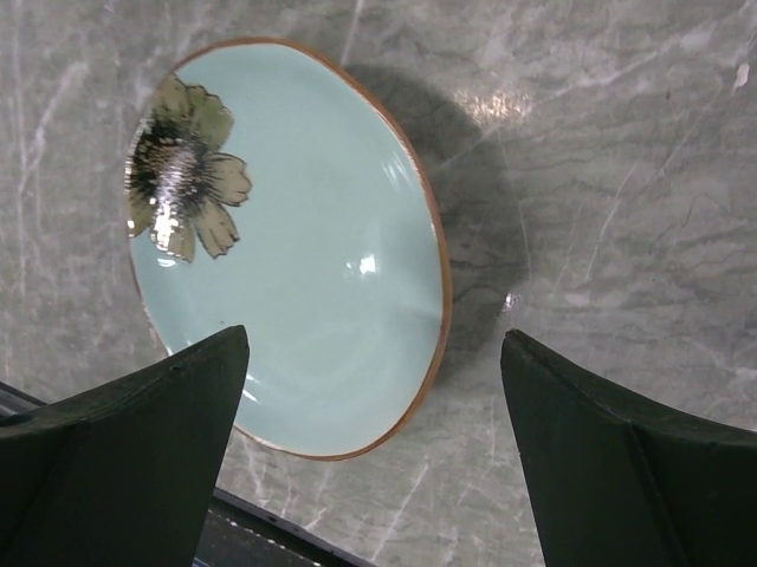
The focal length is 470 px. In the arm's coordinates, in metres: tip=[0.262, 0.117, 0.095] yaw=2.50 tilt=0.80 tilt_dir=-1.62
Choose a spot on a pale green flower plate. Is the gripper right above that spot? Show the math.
Pale green flower plate: pixel (282, 209)
Going straight down, the gripper lands at: (424, 307)
Gap right in the picture ≈ -0.080 m
Gap up in the picture ≈ 0.034 m
Picture right, in the arm's axes = (cos(yaw), sin(yaw)) = (cos(2.50), sin(2.50)) = (-0.801, 0.598)
Picture up, in the arm's axes = (-sin(yaw), cos(yaw)) = (-0.598, -0.801)
Move = gap right × picture right + gap up × picture up = -0.080 × (-0.801, 0.598) + 0.034 × (-0.598, -0.801) = (0.044, -0.075) m
Target = tip + move = (0.262, 0.117) + (0.044, -0.075) = (0.306, 0.042) m
Distance to move = √(0.044² + (-0.075)²) = 0.087 m
Lined up (within 0.02 m)? 0.087 ≥ 0.02, so no
